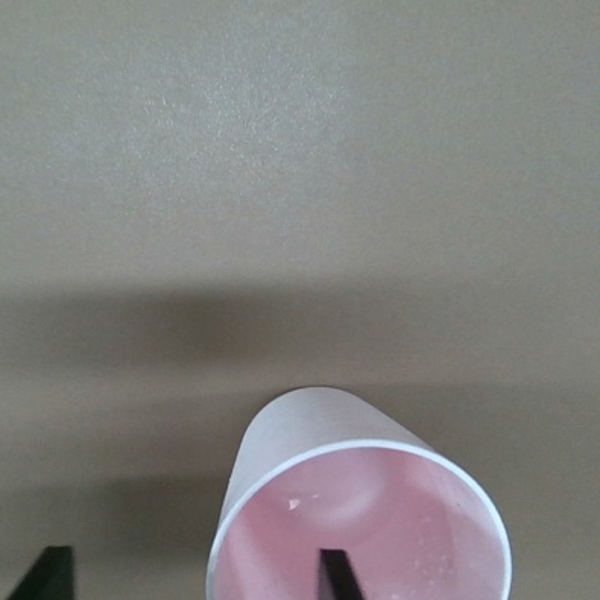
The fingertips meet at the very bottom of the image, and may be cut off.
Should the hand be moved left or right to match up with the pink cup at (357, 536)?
right
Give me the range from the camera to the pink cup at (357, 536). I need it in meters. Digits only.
0.219
